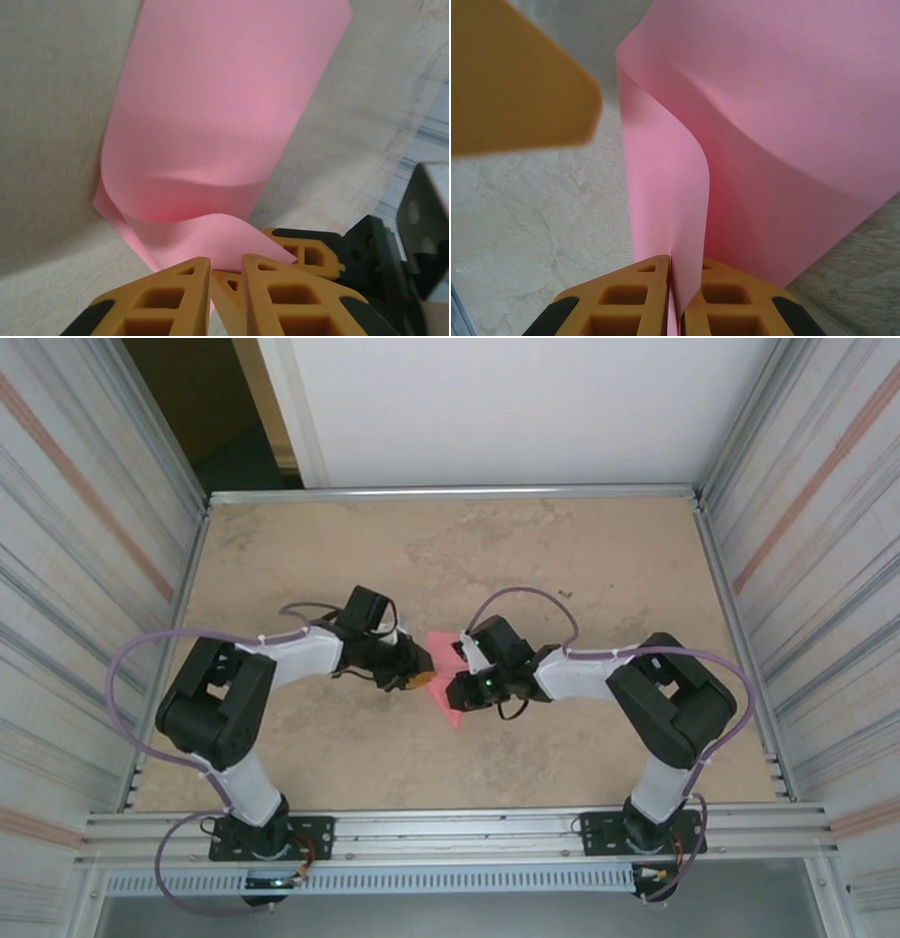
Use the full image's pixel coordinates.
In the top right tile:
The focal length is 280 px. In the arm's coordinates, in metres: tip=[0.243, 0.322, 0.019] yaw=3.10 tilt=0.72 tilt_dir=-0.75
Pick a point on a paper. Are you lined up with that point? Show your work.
Paper: pixel (788, 140)
Where the gripper would land, going straight down: (689, 257)
Gap right in the picture ~ 0.034 m
Gap up in the picture ~ 0.041 m
Picture right, in the arm's axes = (cos(yaw), sin(yaw)) = (cos(3.10), sin(3.10)) = (-0.999, 0.042)
Picture up, in the arm's axes = (-sin(yaw), cos(yaw)) = (-0.042, -0.999)
Move = gap right * picture right + gap up * picture up = 0.034 * (-0.999, 0.042) + 0.041 * (-0.042, -0.999) = (-0.036, -0.040) m
New position = tip + move = (0.243, 0.322) + (-0.036, -0.040) = (0.207, 0.282) m
Length of the move = sqrt((-0.036)**2 + (-0.040)**2) = 0.054 m
Lined up (within 0.02 m)? 0.054 >= 0.02, so no
